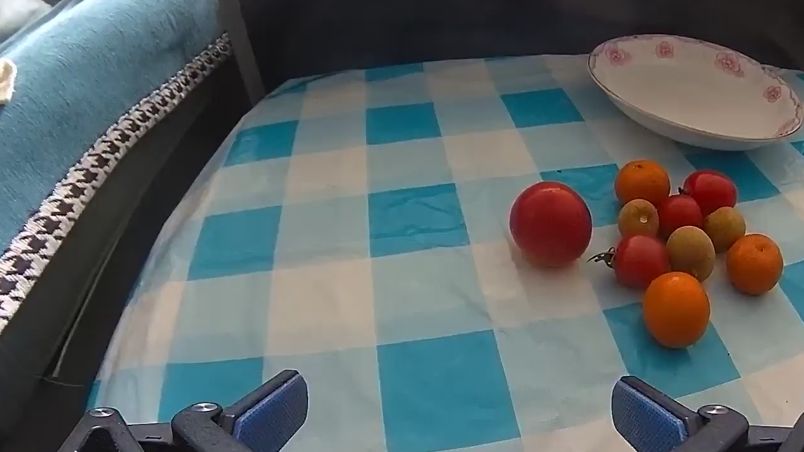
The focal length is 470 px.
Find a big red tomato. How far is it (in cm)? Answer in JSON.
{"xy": [550, 218], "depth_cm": 22.8}
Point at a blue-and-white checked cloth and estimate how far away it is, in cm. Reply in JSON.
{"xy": [338, 244], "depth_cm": 26.5}
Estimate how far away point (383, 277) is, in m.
0.25
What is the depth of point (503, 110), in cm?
36.1
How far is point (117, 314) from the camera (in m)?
0.29
